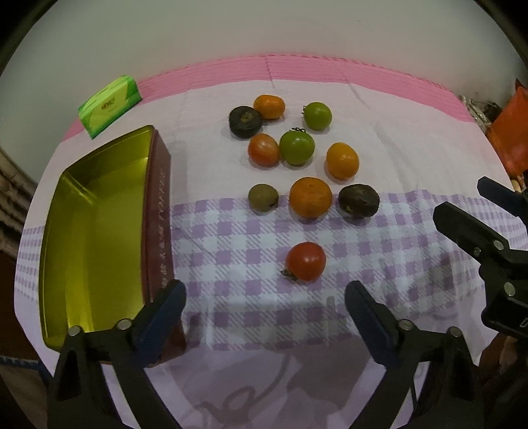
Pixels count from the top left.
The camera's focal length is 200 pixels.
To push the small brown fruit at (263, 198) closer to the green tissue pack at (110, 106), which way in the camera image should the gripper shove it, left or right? left
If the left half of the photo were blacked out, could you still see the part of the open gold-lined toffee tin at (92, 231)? no
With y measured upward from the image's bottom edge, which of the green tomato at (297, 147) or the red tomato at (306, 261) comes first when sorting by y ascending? the red tomato
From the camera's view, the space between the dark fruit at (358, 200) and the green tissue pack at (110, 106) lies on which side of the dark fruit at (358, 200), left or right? left
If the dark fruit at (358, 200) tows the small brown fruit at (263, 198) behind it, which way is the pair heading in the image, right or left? right
